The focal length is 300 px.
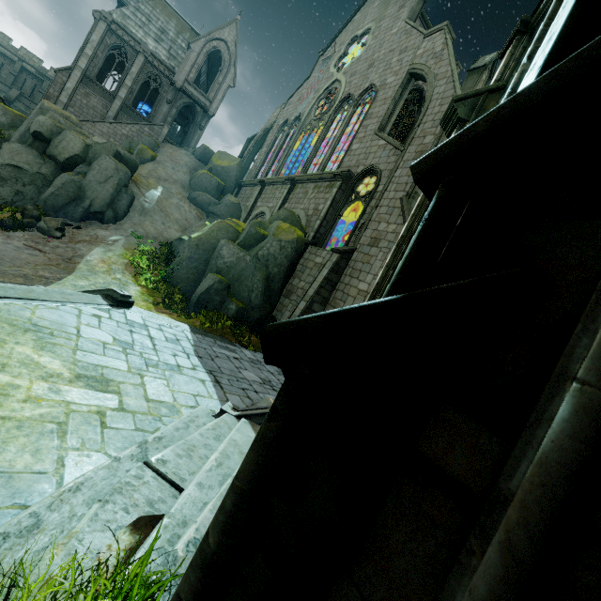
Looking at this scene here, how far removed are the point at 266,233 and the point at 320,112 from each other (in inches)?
579

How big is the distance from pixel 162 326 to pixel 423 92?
20.8 meters

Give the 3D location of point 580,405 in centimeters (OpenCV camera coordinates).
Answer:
(49, 18, 53)

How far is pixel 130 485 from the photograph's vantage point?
10.5 feet

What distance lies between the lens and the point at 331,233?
1733 cm

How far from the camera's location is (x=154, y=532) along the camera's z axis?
264 cm

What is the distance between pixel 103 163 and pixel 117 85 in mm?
17922

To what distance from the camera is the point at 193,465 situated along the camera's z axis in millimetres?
3947

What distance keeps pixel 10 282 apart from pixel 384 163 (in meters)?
16.4

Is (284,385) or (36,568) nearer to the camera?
(284,385)

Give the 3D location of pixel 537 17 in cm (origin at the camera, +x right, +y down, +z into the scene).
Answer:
(418, -499, 530)

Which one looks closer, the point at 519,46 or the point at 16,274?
the point at 519,46

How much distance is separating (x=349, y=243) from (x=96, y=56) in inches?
1210

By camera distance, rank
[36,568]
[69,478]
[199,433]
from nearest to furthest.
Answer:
1. [36,568]
2. [69,478]
3. [199,433]

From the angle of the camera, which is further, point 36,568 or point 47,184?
point 47,184

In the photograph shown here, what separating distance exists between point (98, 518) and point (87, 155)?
70.3 feet

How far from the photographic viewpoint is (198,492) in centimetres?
331

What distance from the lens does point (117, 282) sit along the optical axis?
552 inches

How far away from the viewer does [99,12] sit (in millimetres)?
26375

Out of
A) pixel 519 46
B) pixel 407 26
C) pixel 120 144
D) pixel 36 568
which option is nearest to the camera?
pixel 36 568

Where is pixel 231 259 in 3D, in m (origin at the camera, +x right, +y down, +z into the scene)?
(-3.49, -2.07, 15.20)

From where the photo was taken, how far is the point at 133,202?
63.6 ft

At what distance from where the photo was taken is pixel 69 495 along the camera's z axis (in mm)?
2912
